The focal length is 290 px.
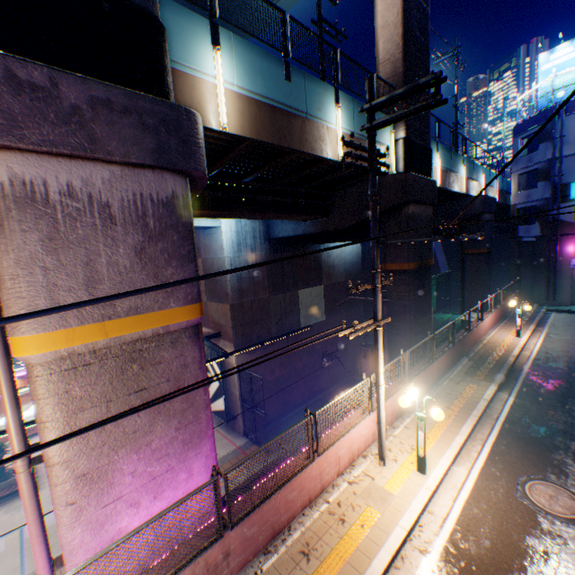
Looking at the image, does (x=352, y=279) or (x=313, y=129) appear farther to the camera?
(x=352, y=279)

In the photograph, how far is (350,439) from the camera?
8.06 metres

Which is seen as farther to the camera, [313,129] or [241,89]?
[313,129]

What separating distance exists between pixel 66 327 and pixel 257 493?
5.03 m

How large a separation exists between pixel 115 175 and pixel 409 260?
12.6 metres

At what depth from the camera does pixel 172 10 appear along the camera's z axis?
21.2 ft

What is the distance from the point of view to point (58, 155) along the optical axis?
467cm

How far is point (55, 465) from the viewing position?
194 inches

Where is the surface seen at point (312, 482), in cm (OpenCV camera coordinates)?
(60, 474, 698)

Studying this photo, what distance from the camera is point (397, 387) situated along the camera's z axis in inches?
390

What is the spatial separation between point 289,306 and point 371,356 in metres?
8.88

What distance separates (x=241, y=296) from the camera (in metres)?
18.7

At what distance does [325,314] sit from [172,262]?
1981 centimetres

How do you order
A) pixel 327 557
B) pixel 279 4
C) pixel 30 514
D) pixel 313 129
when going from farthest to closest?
pixel 279 4 → pixel 313 129 → pixel 327 557 → pixel 30 514

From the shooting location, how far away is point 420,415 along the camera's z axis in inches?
293

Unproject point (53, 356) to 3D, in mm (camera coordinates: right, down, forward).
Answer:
(-3886, 1141, 4773)

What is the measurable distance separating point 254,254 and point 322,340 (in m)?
10.1

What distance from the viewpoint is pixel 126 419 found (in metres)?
5.59

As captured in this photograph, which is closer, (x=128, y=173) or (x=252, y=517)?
(x=128, y=173)

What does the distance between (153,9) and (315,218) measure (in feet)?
39.9

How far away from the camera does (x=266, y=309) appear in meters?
20.2

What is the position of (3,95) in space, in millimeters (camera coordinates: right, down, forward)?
(-4103, -2768, 4148)

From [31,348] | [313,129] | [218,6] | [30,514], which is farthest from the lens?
[313,129]
